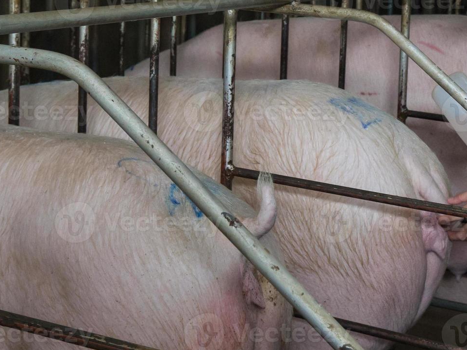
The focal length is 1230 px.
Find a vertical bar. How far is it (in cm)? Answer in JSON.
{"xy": [229, 95], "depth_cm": 230.3}
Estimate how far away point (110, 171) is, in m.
2.012
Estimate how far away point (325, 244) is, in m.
2.330
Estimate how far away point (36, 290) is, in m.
1.999
